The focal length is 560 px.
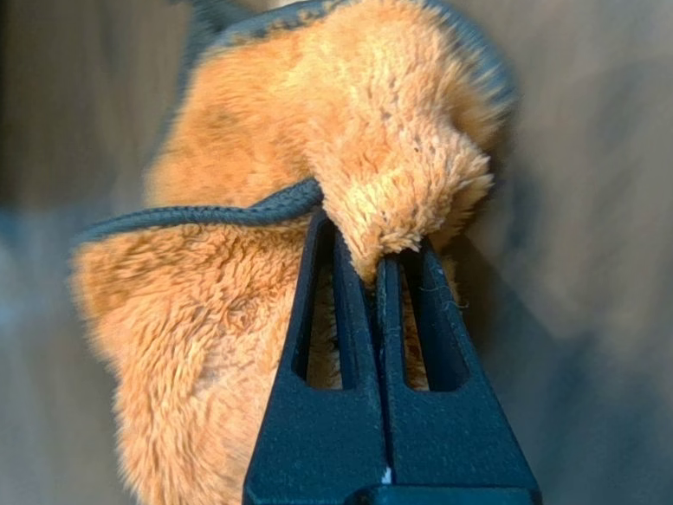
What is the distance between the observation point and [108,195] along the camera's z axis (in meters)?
0.266

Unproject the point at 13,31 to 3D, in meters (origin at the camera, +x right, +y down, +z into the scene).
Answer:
(-0.177, -0.121, 0.294)

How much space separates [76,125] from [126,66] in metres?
0.065

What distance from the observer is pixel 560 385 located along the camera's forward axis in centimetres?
13.6

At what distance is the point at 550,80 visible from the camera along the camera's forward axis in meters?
0.114

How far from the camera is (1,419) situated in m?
0.622

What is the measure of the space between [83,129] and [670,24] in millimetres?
249

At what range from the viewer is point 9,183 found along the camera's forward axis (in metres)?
0.366

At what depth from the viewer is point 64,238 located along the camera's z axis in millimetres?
323

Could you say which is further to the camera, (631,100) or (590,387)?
(590,387)

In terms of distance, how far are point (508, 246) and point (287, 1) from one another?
0.092 meters

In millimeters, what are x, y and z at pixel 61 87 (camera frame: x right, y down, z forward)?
(-138, -83, 271)

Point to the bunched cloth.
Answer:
(282,138)

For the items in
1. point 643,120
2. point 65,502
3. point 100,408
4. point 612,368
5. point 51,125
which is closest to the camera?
point 643,120

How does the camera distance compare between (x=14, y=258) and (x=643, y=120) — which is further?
(x=14, y=258)

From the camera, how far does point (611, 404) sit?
129 mm

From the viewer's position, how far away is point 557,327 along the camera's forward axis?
132 millimetres
